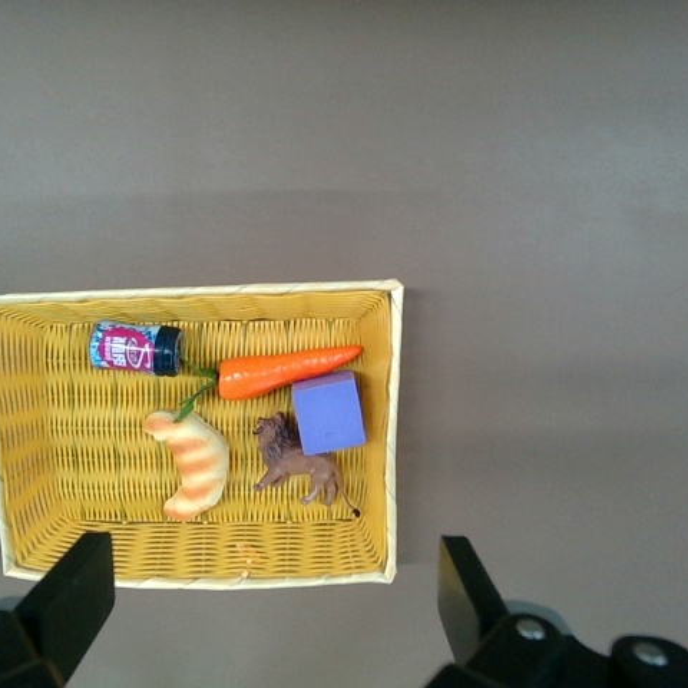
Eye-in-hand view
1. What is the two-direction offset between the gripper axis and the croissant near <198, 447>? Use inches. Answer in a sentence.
The sideways and vertical offset from the gripper's axis to the croissant near <198, 447> is 4.1 inches left and 3.3 inches down.
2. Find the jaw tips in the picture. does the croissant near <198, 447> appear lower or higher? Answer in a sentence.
The croissant near <198, 447> is higher in the picture.
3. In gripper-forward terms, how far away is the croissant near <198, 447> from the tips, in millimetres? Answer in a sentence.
To be level with the croissant near <198, 447>, the gripper must still advance 372 millimetres.
